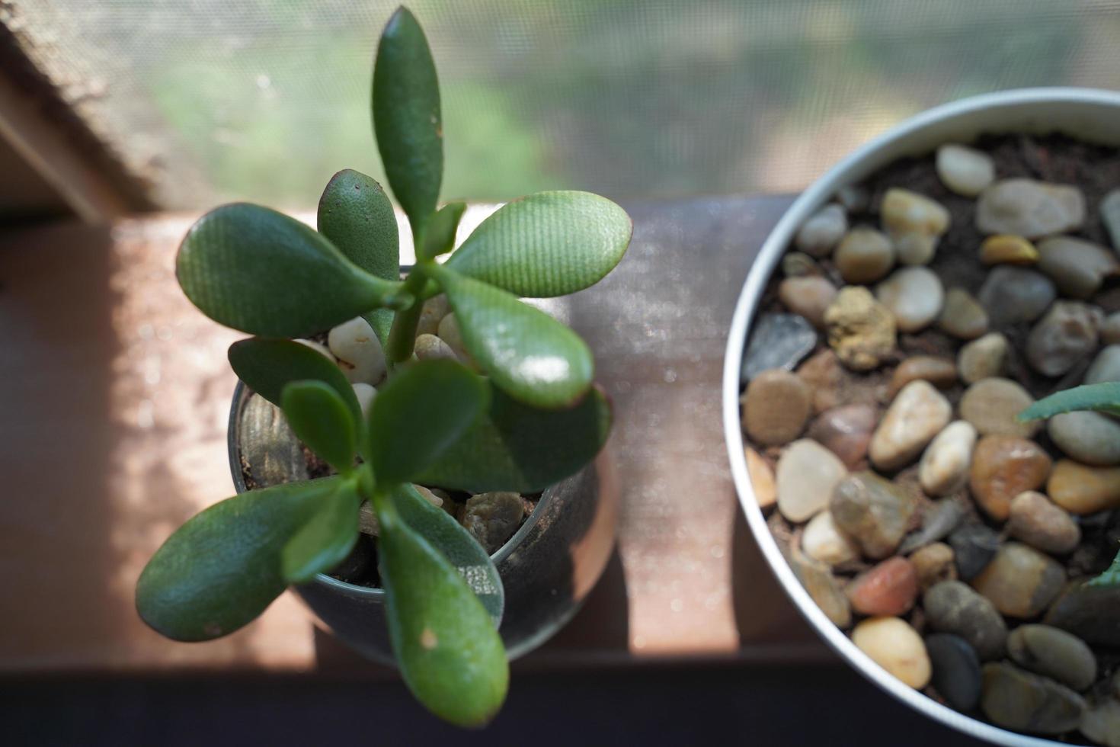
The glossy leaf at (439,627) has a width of 16 millimeters.
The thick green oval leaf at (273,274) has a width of 20 millimeters.
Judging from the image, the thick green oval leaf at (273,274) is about 38 millimeters long.
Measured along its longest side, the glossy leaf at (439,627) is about 40 millimeters.
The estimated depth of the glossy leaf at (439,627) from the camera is 215 millimeters.
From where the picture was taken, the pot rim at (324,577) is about 247 millimeters away.
